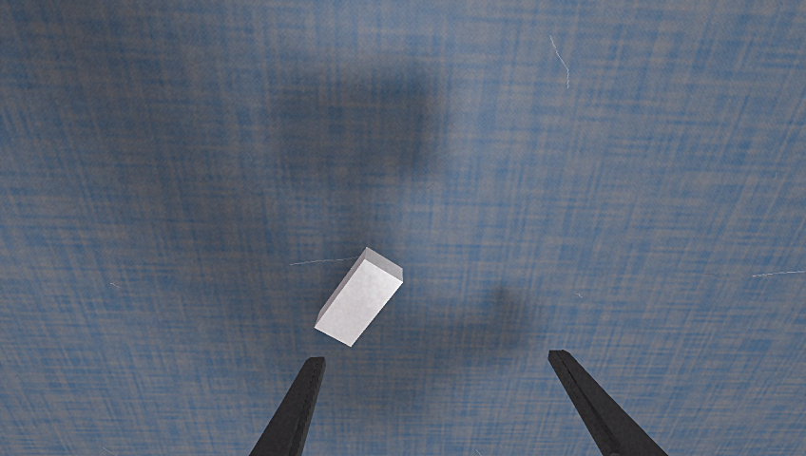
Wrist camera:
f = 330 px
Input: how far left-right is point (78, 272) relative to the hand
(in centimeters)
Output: Left: 16.7 cm.
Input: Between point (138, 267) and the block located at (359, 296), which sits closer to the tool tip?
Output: The block located at (359, 296).
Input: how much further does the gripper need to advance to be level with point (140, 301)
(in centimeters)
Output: Roughly 5.6 cm.
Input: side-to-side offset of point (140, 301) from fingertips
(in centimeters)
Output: Left: 14.2 cm.
